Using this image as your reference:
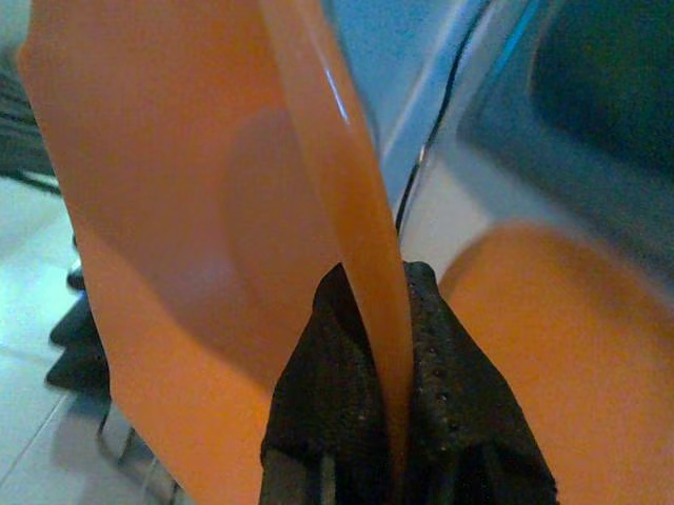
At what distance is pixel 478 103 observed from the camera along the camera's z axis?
1.247 ft

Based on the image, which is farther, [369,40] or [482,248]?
[369,40]

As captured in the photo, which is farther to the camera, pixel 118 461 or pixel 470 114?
pixel 118 461

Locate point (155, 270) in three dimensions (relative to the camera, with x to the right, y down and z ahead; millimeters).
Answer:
(-88, 9, 203)

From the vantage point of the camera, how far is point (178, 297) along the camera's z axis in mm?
200

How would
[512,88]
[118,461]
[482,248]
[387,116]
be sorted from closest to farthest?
1. [482,248]
2. [512,88]
3. [387,116]
4. [118,461]

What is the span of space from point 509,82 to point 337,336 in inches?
13.86

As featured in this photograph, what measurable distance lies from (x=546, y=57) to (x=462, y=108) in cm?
8.7

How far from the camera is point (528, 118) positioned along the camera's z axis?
12.24 inches

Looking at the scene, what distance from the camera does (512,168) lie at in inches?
11.98

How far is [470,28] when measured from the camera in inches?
16.33

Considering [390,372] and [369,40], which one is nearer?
[390,372]

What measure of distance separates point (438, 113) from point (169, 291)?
344 mm

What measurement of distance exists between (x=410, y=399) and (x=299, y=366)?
1.7cm

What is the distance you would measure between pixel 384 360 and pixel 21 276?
43.17 inches

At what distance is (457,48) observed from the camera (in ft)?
1.386

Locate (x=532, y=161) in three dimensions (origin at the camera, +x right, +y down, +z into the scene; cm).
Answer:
(13.0, -6.2, 28.6)

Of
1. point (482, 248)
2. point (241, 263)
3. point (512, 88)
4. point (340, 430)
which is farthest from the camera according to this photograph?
point (512, 88)

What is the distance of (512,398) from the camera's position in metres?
0.061

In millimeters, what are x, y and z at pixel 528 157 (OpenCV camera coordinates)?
(130, -66, 293)

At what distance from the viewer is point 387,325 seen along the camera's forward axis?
63 millimetres

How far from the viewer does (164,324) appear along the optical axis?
0.671 ft

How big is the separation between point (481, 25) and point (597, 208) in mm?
274
